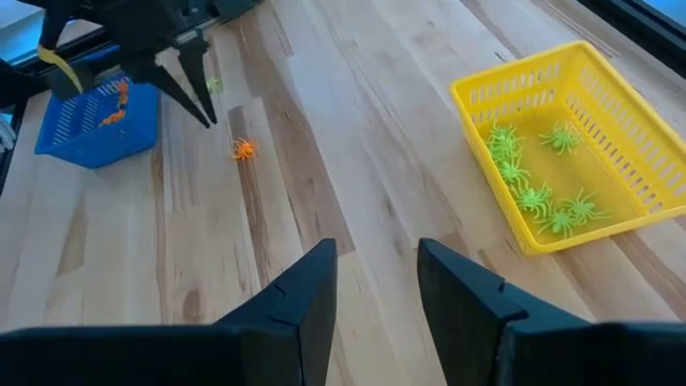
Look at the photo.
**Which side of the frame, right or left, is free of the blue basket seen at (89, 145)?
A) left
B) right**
B

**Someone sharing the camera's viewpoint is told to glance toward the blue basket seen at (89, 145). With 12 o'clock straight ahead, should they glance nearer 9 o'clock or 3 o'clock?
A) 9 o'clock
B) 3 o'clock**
A

